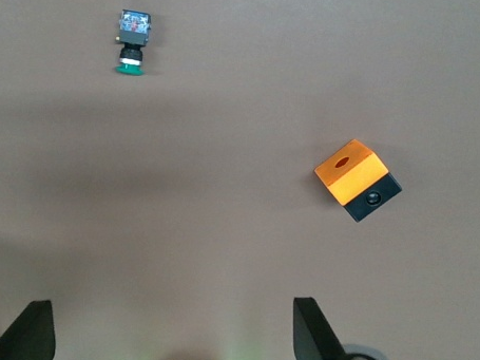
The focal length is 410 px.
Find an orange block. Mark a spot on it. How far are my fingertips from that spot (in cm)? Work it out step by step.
Where the fingertips would meet: at (174, 305), depth ~ 16.4 cm
Orange block: at (353, 168), depth ~ 50.4 cm
Forward = object depth - fingertip depth = 50.4 - 16.4 = 34.0 cm
Right of the fingertips ~ 20.0 cm
Down from the fingertips ~ -4.5 cm
Total distance = sqrt(forward**2 + right**2 + down**2) = sqrt(34.0**2 + 20.0**2 + (-4.5)**2) = 39.7 cm
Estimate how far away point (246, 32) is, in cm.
53.5
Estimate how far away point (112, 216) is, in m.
0.616
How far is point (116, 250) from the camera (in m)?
0.631
